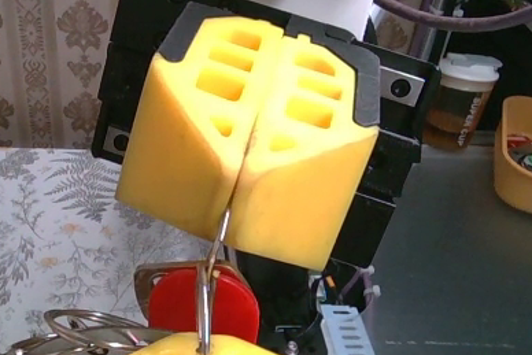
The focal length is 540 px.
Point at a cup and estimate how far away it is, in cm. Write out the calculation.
Location: (469, 76)
Opposite edges: (449, 150), (472, 55)
Apparent size = √((472 - 449)² + (150 - 55)²) = 98 px
Real size ≈ 14.4 cm
Distance = focal length · real size / apparent size = 540 · 14.4 / 98 = 79.3 cm
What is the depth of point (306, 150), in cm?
10.0
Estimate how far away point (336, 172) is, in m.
0.105
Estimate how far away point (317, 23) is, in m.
0.150
